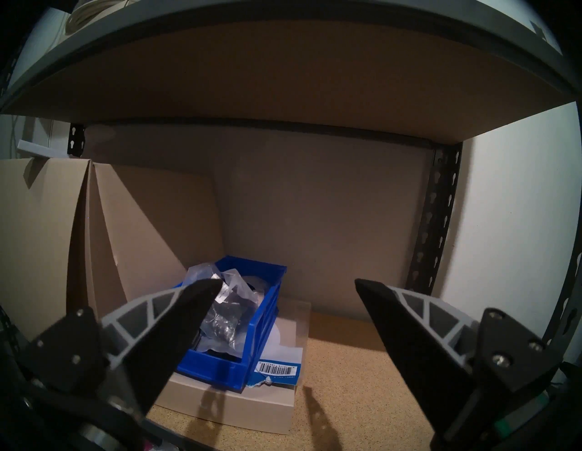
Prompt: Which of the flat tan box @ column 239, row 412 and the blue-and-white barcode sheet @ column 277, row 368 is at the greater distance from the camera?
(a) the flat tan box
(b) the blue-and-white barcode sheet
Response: b

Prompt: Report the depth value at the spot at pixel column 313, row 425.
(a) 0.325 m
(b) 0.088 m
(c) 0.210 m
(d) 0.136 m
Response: c

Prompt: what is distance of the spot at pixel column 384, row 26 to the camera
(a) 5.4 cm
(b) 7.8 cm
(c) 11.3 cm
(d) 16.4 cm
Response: c

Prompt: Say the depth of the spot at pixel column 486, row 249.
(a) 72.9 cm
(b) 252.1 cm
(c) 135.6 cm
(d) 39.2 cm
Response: d

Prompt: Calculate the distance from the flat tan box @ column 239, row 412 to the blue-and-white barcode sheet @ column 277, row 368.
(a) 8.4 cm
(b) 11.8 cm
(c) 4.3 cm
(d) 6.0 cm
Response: d

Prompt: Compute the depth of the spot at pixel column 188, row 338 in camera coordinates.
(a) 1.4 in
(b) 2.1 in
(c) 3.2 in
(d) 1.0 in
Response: c

